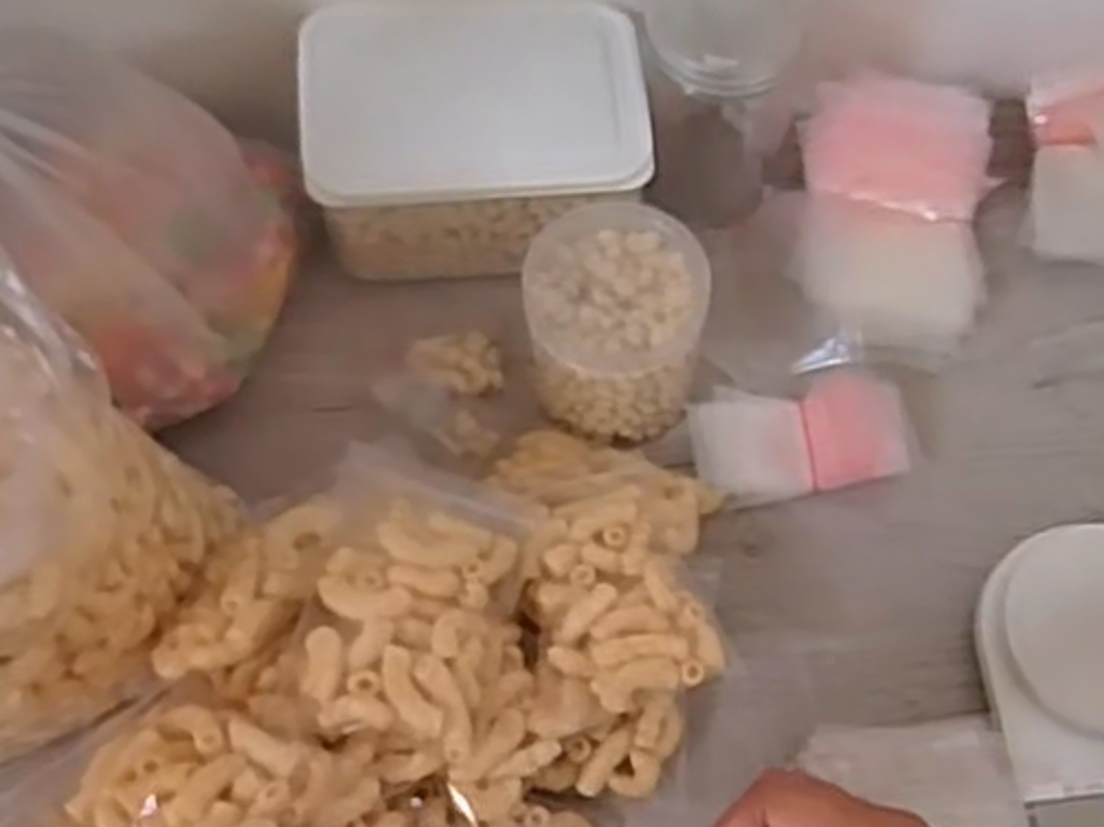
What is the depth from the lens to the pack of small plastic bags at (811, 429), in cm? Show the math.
Edges: (692, 462), (906, 416)
Real span parallel to the image plane ≈ 12.0 cm
Span in pixels = sqrt((906 - 692)^2 + (462 - 416)^2) = 219 px
Focal length ≈ 1360 px
Distance = focal length * real span / span in pixels = 1360 * 12.0 / 219 = 74.5 cm
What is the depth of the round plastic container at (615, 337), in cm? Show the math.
Edges: (619, 198), (619, 445)
Real span parallel to the image plane ≈ 13.2 cm
Span in pixels = 445 - 198 = 247 px
Distance = focal length * real span / span in pixels = 1360 * 13.2 / 247 = 72.7 cm
